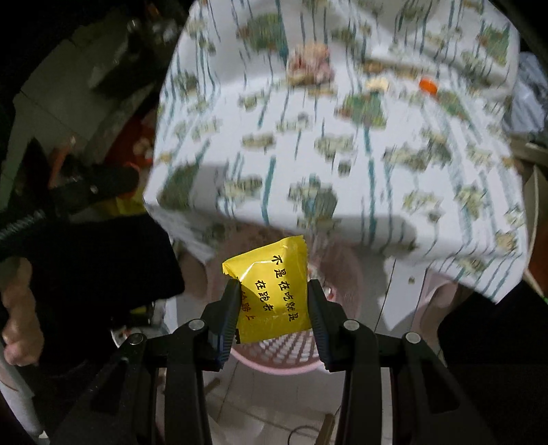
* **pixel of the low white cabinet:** not in this picture
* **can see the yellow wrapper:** yes
